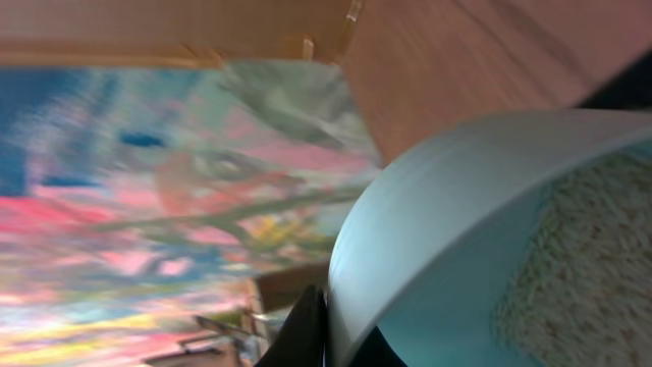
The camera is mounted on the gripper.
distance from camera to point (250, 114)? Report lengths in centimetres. 51.8
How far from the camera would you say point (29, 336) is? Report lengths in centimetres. 118.9
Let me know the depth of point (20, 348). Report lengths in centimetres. 128.0
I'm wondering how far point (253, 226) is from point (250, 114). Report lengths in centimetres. 46.9
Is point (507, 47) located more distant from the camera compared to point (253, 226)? no
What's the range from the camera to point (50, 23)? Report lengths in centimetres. 31.2
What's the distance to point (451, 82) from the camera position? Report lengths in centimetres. 27.1
